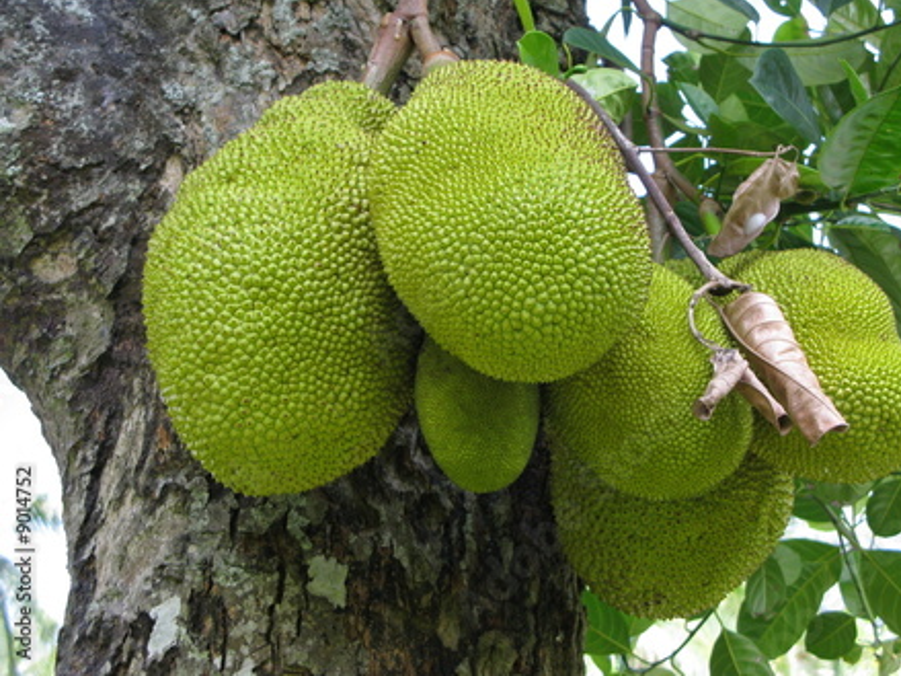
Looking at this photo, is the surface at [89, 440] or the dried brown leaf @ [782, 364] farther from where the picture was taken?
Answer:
surface at [89, 440]
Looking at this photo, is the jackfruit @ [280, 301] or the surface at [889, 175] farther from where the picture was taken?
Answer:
surface at [889, 175]
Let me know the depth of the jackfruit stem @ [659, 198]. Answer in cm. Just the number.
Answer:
127.2
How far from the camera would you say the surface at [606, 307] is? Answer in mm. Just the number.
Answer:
1169
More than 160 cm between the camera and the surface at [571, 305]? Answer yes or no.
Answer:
no
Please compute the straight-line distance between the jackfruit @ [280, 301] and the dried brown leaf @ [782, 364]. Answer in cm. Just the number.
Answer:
41.7
